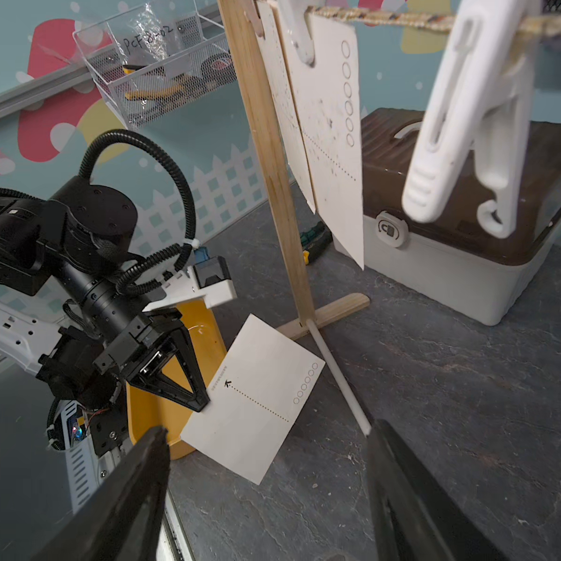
Does the white rod @ (x=312, y=326) lie left or right of the jaws?
=> right
How far ahead of your fingertips is the white rod @ (x=312, y=326), counting only the way the gripper faces (centimetres)? Leave out the unit.
=> 37.8
